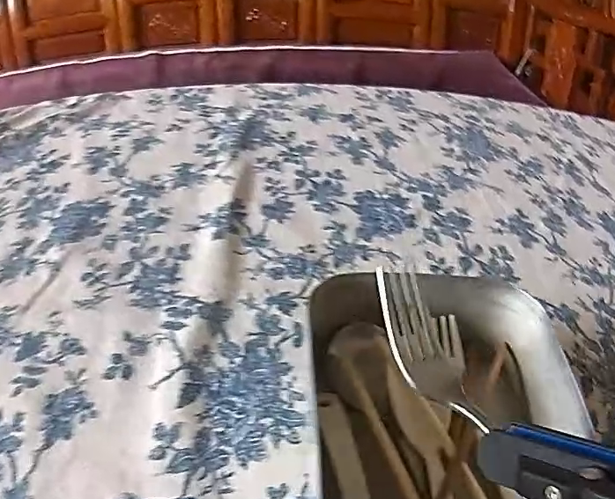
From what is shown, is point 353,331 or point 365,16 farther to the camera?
point 365,16

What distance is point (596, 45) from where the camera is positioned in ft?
2.796

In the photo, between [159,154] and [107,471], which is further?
[159,154]

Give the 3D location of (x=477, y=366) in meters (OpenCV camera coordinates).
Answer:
(0.094, 0.061, 0.284)

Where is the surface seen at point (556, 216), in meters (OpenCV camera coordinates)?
(0.216, -0.038, 0.440)

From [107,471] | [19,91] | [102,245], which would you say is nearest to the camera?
[107,471]

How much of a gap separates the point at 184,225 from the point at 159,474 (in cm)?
20.2

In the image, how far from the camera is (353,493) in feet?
0.688

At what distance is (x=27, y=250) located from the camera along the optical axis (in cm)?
36.1

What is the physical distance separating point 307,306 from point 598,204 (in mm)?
373

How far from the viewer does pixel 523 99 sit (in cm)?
100.9

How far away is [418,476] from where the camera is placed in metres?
0.225

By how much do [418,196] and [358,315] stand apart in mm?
188

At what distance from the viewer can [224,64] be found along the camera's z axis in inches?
41.12

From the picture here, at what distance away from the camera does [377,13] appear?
119.0cm

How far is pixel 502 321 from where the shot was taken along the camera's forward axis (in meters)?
0.277

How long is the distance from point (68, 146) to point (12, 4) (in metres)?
0.903

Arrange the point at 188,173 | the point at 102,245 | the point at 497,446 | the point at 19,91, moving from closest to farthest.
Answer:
the point at 497,446, the point at 102,245, the point at 188,173, the point at 19,91

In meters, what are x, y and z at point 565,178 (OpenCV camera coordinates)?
(0.259, -0.084, 0.506)

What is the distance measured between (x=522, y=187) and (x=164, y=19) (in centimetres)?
97.8

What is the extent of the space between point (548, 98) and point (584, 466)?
1.078m

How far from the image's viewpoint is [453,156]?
1.665ft

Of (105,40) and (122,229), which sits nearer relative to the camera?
(122,229)
